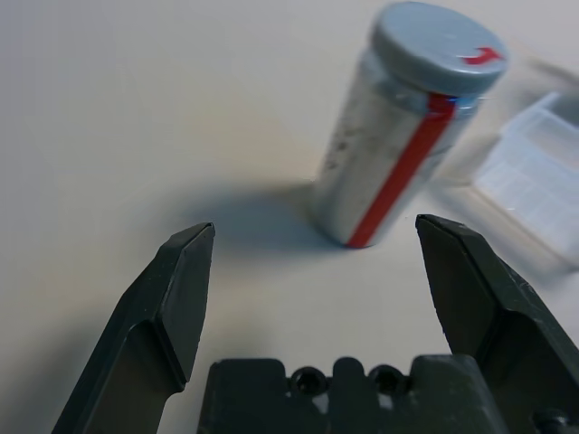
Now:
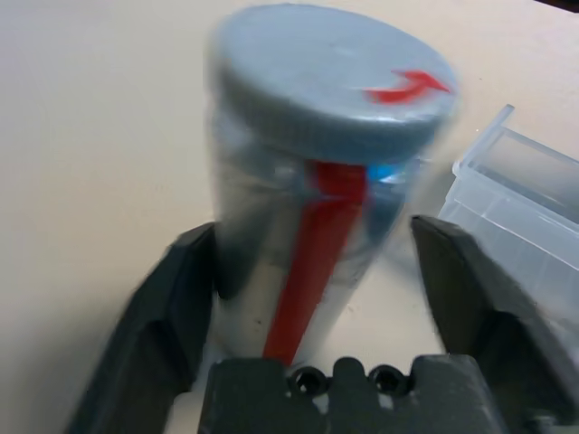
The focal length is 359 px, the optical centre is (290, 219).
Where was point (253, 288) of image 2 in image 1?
[356, 181]
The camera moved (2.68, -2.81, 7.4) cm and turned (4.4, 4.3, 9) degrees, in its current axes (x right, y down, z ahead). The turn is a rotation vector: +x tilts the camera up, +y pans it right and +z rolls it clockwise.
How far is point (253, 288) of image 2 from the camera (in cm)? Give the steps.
In image 1: (356, 181)
Lens distortion: small
Without the rotation = (356, 181) rotated by (-4.4, -4.3, -9) degrees = (324, 201)
Shift in y = 201 - 288 = -87 px
Pixels from centre = 201 - 219 = -18 px
Depth = (focal length · move down - pixels from centre · move ahead) / shift = (359 · (-2.81) - (-18) · 7.4) / (-87) = (-1008.79 - (-133.2)) / (-87) = -875.59 / (-87) = 10.1 cm
